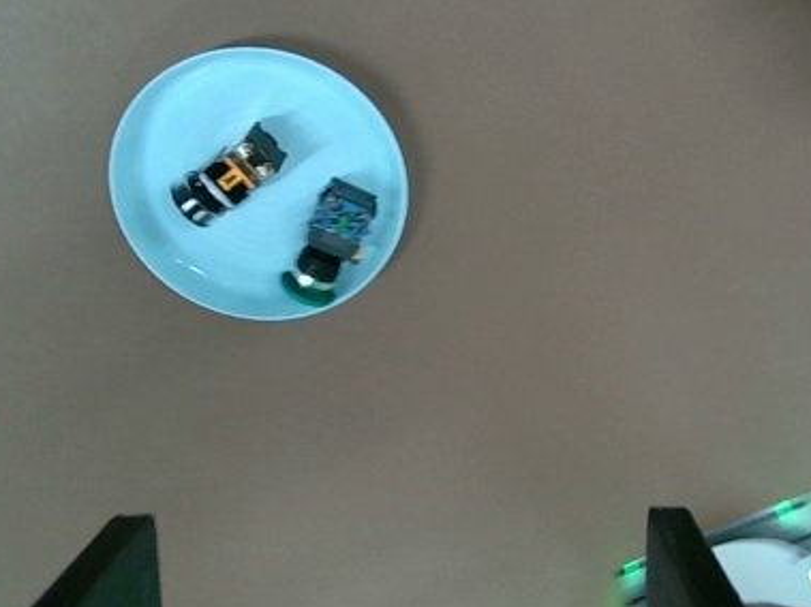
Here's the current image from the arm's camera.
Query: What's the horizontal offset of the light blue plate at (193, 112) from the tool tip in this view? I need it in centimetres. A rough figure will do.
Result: My estimate is 16 centimetres to the left.
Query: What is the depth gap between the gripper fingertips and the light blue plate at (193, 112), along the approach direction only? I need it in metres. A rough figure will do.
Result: 0.36 metres in the pointing direction.
